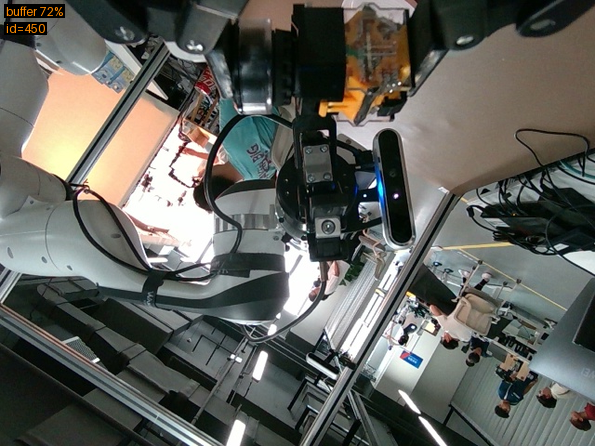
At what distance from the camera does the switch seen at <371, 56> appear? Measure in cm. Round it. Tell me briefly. 12cm, roughly.
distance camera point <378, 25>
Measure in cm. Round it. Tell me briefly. Roughly 12cm from the viewpoint.
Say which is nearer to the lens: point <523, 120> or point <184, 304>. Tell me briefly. Closer: point <184, 304>
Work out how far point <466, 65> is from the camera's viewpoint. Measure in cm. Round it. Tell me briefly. Close to 68cm.
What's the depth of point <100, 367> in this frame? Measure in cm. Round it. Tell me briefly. 116cm, roughly.
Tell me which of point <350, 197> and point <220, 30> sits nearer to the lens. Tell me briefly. I'd say point <220, 30>.
